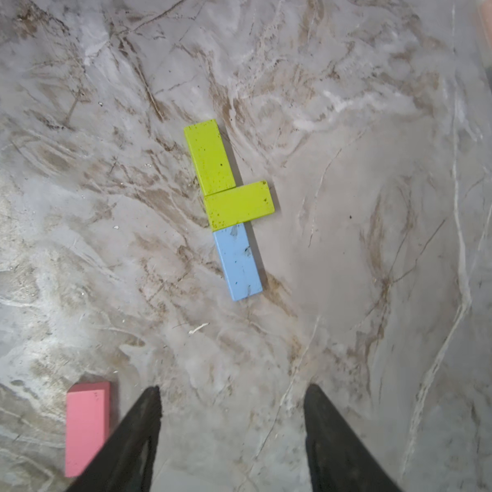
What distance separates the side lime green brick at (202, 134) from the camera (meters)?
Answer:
0.244 meters
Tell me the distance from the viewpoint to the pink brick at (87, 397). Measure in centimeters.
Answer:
21.9 centimeters
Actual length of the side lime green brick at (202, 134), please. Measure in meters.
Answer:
0.059 meters
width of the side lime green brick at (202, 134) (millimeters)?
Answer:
30 millimeters
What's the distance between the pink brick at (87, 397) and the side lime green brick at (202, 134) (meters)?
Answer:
0.224 meters
